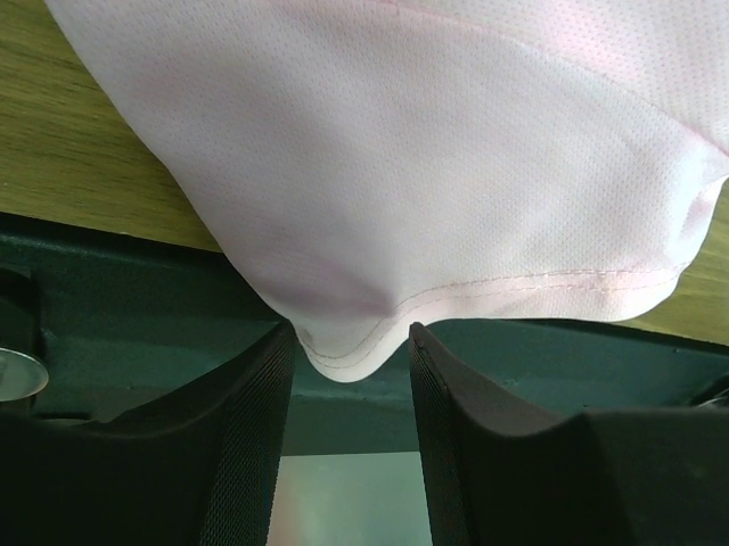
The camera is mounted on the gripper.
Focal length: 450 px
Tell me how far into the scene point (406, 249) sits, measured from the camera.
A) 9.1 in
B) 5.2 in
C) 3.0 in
B)

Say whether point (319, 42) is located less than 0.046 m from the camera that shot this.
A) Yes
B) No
B)

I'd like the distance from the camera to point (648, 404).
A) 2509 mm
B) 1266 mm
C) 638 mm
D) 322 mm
D)

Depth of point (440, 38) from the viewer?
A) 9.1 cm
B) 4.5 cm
A)

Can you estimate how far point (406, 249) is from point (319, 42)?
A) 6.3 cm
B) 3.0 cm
A)

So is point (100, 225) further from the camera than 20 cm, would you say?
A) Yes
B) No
B)

